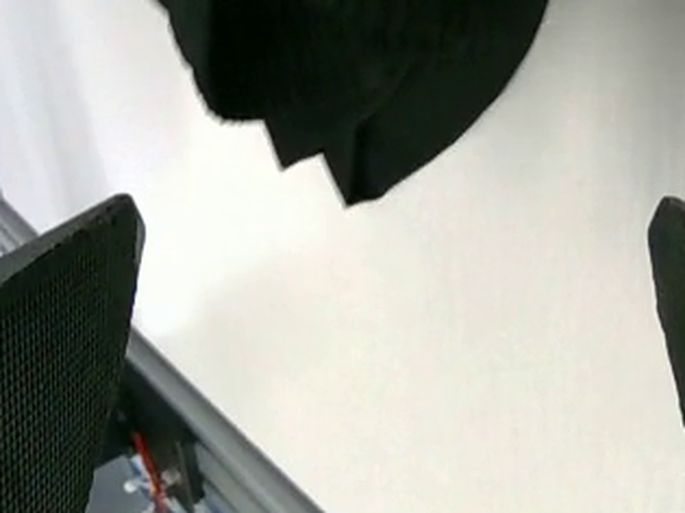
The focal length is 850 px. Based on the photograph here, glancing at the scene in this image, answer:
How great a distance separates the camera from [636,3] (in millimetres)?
180

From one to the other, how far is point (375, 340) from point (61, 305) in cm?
19.9

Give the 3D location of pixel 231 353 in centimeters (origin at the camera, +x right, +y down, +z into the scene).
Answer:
(-5.3, 4.5, 40.7)

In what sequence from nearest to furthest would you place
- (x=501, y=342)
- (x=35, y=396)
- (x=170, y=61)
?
(x=35, y=396) → (x=501, y=342) → (x=170, y=61)

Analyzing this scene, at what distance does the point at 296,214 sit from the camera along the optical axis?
322mm

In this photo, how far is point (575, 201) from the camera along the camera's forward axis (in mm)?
212

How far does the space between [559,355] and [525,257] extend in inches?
1.11

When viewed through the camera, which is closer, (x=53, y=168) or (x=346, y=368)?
(x=346, y=368)

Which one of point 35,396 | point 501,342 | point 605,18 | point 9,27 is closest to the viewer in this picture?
point 35,396

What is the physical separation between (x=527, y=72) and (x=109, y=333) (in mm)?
128

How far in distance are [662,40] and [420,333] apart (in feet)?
0.44

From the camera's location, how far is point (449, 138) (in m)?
0.23

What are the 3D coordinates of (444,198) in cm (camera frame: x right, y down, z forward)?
(2.9, -1.7, 25.2)

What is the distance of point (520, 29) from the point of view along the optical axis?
0.20 m

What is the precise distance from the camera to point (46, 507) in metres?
0.11

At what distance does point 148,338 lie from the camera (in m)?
0.49

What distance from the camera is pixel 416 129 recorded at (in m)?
0.23

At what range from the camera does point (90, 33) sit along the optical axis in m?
0.43

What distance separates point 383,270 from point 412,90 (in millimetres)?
81

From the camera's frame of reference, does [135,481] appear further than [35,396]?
Yes

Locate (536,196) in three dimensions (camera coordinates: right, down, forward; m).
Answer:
(0.049, -0.015, 0.222)

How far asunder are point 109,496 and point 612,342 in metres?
0.43

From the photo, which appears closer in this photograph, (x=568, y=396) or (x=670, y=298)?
(x=670, y=298)
